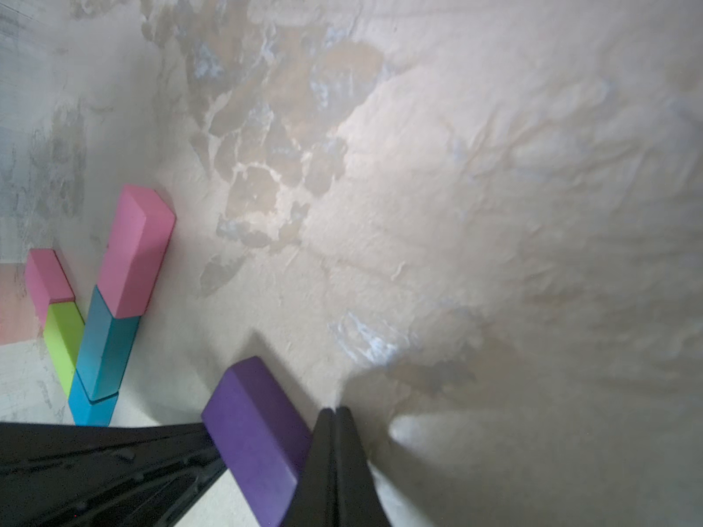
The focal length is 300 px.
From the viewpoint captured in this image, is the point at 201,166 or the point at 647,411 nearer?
the point at 647,411

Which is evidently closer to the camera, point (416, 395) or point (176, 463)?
point (416, 395)

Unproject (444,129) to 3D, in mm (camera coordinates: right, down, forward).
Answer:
(25, -34, 82)

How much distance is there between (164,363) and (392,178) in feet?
0.494

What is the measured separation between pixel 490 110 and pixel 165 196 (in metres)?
0.151

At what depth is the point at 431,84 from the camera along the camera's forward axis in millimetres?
83

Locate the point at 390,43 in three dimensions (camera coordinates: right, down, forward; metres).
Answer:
(0.011, -0.061, 0.089)

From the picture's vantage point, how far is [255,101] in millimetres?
116

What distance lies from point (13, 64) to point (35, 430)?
1.307 ft

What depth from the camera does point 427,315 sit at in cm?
8.5

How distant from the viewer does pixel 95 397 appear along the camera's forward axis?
6.66 inches

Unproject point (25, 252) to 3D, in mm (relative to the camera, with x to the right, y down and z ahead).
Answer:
(-327, -10, 277)

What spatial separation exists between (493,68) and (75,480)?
0.541 ft

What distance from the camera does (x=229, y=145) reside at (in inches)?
4.90

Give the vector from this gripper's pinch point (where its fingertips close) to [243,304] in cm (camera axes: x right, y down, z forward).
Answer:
(-4.1, -3.4, 2.7)

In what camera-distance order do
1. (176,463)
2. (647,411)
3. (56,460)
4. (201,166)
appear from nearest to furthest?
1. (647,411)
2. (56,460)
3. (176,463)
4. (201,166)

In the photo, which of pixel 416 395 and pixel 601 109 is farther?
pixel 416 395

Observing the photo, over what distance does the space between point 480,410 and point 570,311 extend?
0.032m

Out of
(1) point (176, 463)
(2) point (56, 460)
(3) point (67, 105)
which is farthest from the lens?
(3) point (67, 105)

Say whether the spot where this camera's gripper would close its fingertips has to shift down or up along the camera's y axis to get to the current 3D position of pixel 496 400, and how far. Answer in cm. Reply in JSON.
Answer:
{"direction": "up", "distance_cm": 1.7}

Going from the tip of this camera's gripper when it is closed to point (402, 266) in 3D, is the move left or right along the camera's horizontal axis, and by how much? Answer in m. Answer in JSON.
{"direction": "right", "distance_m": 0.020}

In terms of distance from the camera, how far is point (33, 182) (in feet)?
0.860

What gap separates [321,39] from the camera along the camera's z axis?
100mm

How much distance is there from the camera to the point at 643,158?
0.208 feet

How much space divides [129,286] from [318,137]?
0.124 metres

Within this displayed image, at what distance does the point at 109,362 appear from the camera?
0.165 metres

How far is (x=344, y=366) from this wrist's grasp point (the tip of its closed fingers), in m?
0.018
